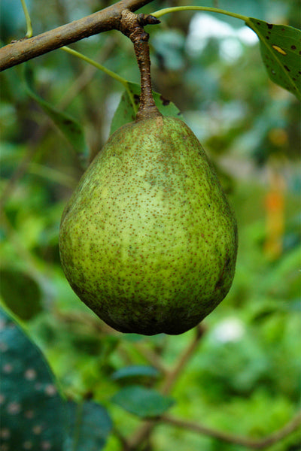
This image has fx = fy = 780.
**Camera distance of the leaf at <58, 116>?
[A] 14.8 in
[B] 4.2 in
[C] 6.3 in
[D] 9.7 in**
A

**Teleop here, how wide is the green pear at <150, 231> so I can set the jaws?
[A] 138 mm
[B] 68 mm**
B

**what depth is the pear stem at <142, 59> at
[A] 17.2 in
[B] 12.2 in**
B

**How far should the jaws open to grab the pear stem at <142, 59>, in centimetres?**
0.5 cm

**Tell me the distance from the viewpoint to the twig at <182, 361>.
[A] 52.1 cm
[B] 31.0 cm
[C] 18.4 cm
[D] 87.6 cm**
A

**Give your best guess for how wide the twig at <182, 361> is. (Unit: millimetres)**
6 mm

